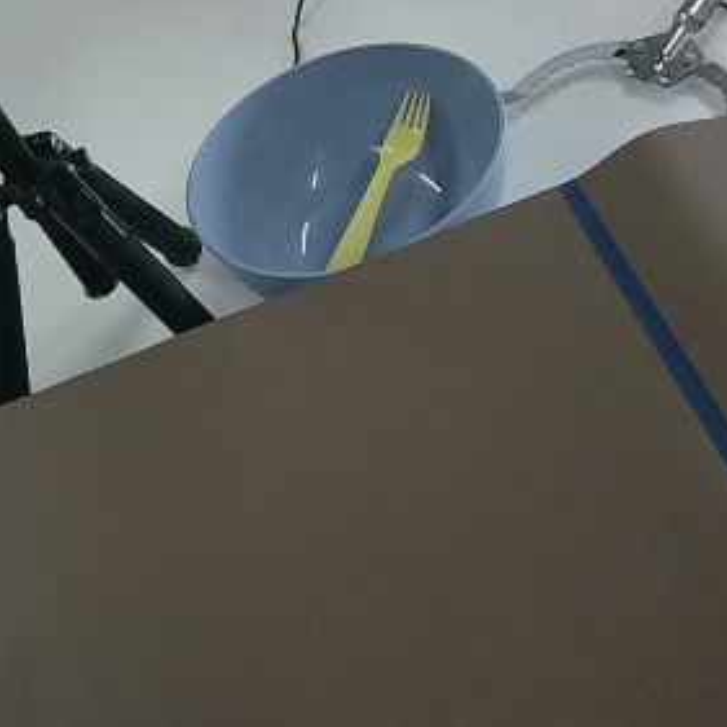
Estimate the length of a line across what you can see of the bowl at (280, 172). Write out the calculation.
Actual size ~ 19.3 cm
Opposite edges: (190, 215), (501, 101)
Size in the image = sqrt((501 - 190)**2 + (215 - 101)**2) = 331 px
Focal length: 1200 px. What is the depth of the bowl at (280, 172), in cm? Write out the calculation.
Distance = focal length * actual size / size in the image = 1200 * 19.3 / 331 = 70.0 cm
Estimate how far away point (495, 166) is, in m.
0.650
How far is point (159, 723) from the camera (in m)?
0.499
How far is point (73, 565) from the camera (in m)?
0.568
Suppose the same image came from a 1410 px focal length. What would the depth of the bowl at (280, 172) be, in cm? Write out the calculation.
Distance = focal length * actual size / size in the image = 1410 * 19.3 / 331 = 82.2 cm
